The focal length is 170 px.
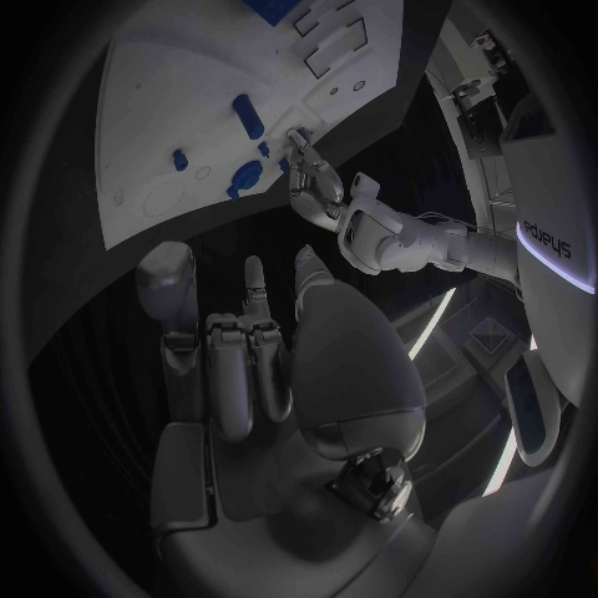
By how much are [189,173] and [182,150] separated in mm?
62

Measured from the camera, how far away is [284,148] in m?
0.27

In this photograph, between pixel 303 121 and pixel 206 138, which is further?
pixel 303 121

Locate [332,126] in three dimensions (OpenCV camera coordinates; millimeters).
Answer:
(77, -286, 275)

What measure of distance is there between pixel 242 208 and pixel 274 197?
0.14 metres

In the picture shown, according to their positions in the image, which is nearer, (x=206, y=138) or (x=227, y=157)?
(x=206, y=138)

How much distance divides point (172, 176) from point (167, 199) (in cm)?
4.2

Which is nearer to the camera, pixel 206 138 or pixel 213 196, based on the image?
pixel 206 138

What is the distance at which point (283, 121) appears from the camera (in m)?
0.19

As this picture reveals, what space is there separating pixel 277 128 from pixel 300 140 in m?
0.04

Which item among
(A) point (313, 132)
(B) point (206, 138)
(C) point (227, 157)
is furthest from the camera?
(A) point (313, 132)

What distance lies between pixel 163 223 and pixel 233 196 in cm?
13.5

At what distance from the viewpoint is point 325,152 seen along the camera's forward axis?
41.4 centimetres

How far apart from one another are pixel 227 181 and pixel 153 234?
0.498 ft

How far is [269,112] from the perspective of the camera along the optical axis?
0.536ft

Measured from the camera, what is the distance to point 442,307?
4.429 feet

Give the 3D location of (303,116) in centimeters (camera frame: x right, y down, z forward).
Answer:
(1.3, -22.1, 19.8)

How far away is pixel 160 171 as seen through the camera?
11.5cm

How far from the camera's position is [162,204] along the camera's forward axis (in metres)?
0.18

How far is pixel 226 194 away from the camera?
29.5 cm

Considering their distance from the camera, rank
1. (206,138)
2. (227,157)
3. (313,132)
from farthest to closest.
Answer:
(313,132), (227,157), (206,138)

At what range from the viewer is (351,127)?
12.85 inches

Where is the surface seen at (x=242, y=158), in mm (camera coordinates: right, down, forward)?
(-84, -177, 225)
